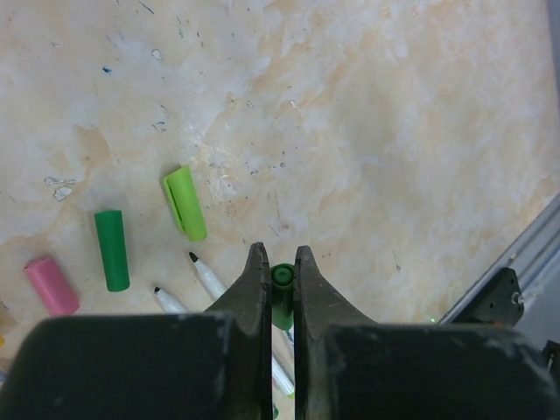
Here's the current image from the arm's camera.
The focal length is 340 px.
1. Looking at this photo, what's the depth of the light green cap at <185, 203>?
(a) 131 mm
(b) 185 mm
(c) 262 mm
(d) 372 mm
b
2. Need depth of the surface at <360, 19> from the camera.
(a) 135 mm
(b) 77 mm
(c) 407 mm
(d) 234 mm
d
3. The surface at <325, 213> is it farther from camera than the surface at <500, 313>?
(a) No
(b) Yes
a
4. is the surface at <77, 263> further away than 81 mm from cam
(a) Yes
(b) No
a
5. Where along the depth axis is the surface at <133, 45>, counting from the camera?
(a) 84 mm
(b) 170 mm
b
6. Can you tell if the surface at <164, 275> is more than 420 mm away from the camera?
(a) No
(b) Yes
a
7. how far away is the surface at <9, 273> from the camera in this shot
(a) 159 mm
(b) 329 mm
a
